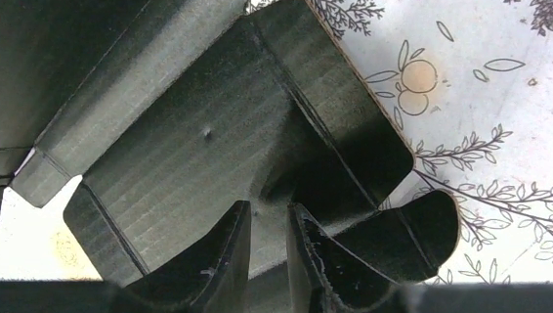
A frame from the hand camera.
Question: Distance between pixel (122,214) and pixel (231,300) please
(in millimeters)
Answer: 115

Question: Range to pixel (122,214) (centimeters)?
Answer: 19.0

